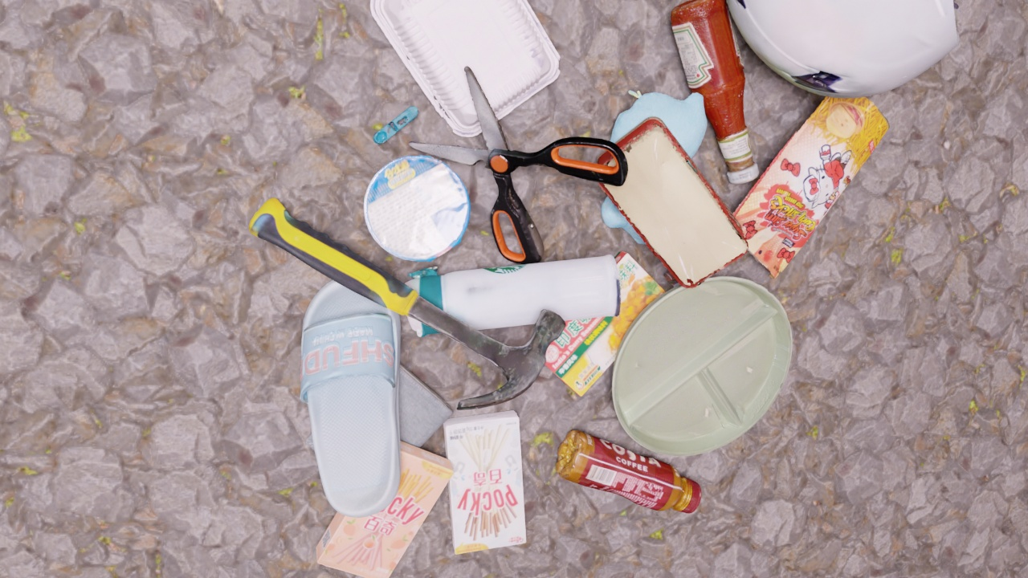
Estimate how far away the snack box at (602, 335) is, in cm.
84.0
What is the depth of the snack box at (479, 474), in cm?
84.2
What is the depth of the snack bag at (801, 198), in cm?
84.2
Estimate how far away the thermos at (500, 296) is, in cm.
78.0
